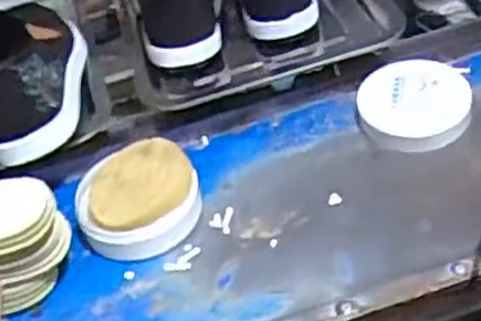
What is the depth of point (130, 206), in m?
0.635
